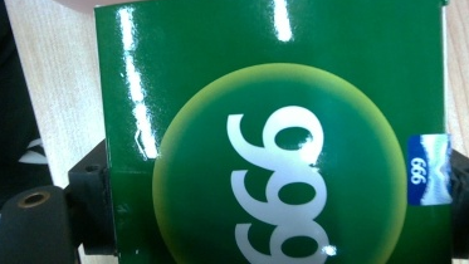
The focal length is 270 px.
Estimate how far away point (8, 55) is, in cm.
19.9
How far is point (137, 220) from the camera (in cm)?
6.7
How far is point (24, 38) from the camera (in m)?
0.135
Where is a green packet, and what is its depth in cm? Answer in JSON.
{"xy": [278, 141], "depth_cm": 6.3}
